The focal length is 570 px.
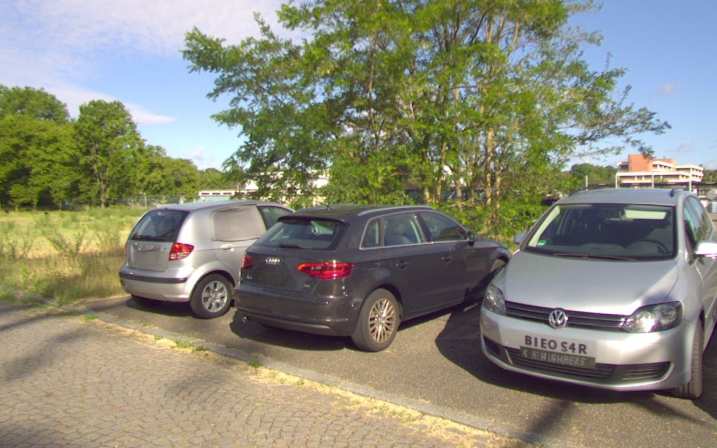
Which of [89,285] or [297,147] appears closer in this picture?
[89,285]

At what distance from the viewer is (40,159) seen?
209ft

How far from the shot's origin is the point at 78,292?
9.25m

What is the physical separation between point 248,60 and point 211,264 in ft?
19.4

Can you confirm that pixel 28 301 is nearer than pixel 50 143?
Yes

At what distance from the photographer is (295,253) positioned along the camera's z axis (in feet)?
18.1

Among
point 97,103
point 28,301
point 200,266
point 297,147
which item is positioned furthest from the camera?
point 97,103

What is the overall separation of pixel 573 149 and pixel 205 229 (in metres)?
10.7

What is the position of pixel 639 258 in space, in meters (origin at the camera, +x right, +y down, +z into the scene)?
(2.28, 0.28, 4.55)

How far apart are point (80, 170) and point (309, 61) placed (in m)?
54.0

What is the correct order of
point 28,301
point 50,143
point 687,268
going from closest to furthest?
1. point 687,268
2. point 28,301
3. point 50,143

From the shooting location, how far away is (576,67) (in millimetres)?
16164

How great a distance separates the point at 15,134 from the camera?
65.5 meters

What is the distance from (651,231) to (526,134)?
7.14m

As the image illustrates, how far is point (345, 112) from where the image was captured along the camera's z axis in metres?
13.5

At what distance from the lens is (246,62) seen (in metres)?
12.3

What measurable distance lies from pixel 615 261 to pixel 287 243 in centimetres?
308

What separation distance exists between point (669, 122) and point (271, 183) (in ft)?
34.1

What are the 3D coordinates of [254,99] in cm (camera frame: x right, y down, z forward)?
(-228, -267, 1243)

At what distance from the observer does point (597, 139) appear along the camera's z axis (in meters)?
16.6

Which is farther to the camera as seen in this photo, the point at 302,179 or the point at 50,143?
the point at 50,143

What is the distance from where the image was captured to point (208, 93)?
11502mm

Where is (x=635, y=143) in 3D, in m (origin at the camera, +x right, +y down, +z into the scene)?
(7.74, -2.17, 15.40)
